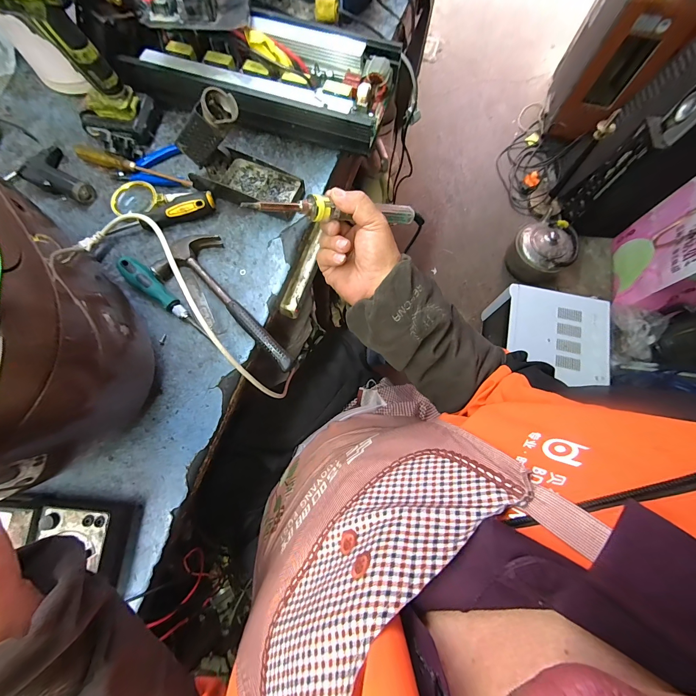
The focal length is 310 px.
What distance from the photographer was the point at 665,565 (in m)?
0.132

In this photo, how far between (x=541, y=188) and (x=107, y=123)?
5.528 ft

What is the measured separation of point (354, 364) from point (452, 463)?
410 millimetres

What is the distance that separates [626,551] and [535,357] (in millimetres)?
990

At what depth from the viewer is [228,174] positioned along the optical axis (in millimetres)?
491

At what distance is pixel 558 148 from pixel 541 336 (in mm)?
1104

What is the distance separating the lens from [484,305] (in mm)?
1339

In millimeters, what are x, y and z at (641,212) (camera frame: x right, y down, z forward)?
(1208, -556, 1274)

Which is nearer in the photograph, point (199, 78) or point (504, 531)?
point (504, 531)

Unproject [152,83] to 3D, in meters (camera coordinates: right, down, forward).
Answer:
(-0.313, -0.424, 0.498)

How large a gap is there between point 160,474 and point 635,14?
1.950 m

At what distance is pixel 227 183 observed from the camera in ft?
1.603

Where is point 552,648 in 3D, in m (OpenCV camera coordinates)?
(0.099, 0.145, 0.150)

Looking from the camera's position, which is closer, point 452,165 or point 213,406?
point 213,406

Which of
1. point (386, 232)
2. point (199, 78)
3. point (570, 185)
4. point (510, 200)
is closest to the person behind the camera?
point (386, 232)

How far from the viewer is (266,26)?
1.697 feet

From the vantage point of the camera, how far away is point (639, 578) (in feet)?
0.435

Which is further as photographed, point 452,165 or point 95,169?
point 452,165

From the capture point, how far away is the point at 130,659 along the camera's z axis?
0.728 ft

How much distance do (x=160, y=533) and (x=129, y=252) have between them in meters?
0.394

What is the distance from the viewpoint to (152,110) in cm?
51.7

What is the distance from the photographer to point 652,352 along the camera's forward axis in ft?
3.949

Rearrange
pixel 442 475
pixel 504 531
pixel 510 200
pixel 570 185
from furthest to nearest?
pixel 510 200, pixel 570 185, pixel 442 475, pixel 504 531
